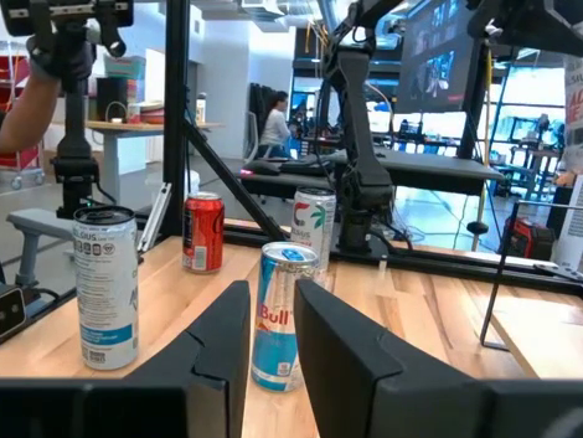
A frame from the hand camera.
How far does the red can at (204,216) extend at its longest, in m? Maybe 0.123 metres.
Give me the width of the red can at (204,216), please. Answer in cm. 5.9 centimetres
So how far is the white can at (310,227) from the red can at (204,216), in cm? I'd say 16.0 centimetres.
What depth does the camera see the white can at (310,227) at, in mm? Roughly 540 millimetres.
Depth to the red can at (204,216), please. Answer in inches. 23.6 inches or so.
